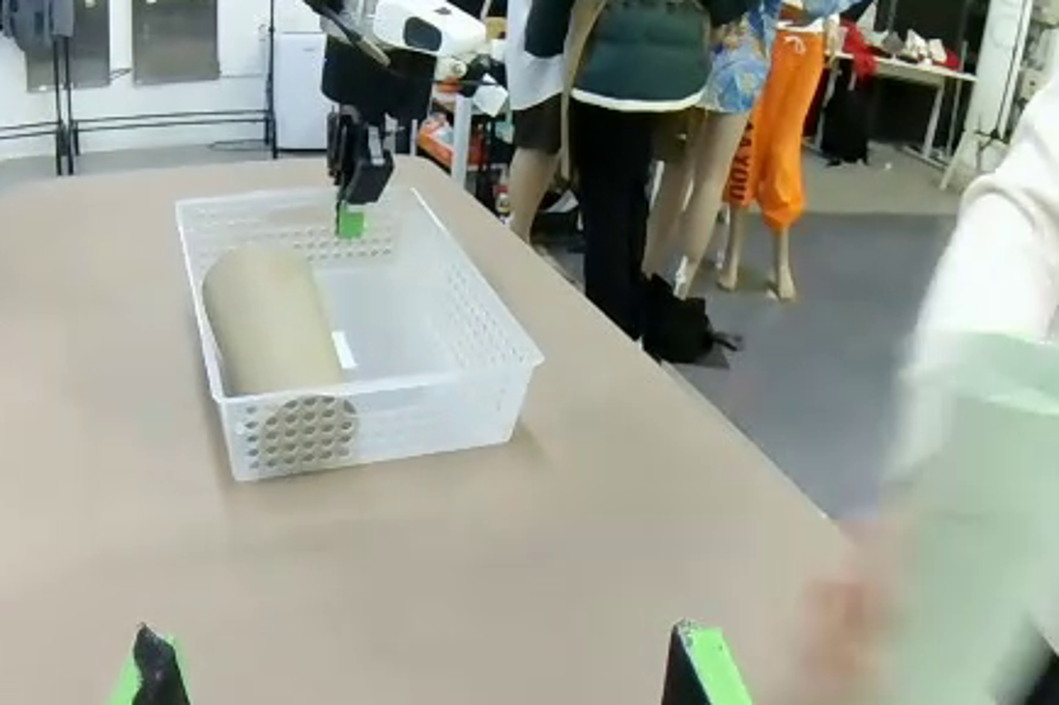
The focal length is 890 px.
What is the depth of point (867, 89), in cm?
465.4
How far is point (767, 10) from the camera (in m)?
2.094
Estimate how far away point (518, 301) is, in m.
0.812
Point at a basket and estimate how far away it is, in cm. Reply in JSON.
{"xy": [435, 303], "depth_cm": 72.9}
